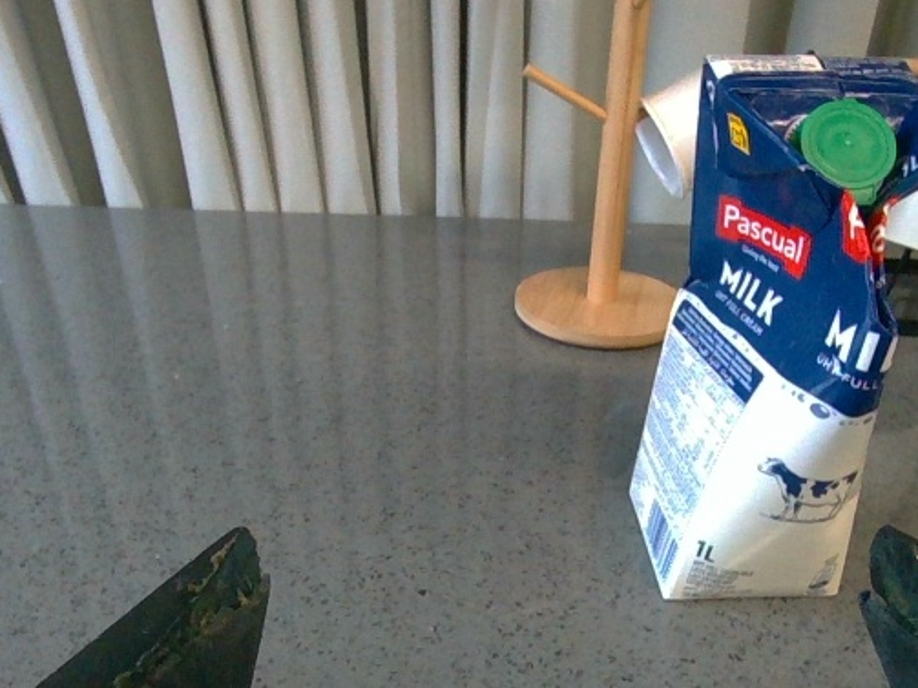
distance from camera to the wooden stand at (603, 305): 53.2 cm
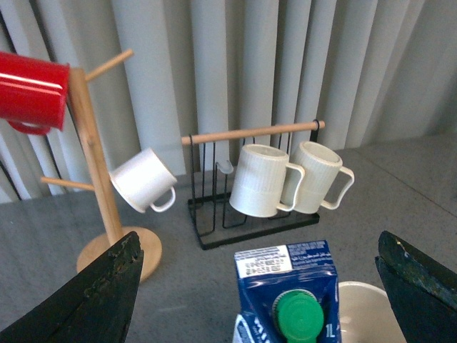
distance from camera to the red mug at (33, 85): 27.3 cm
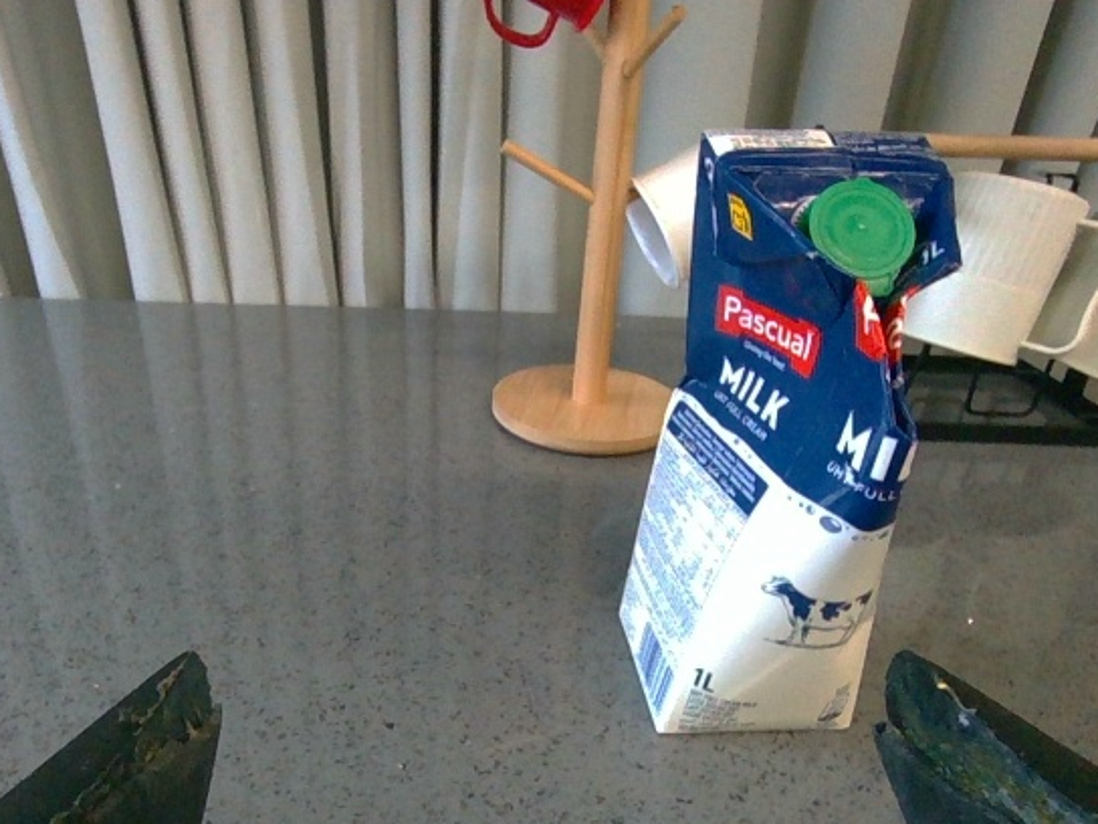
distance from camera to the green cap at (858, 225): 22.3 cm
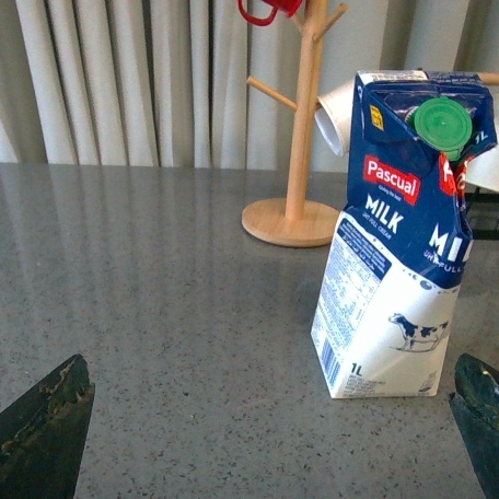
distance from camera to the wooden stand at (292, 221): 53.0 cm
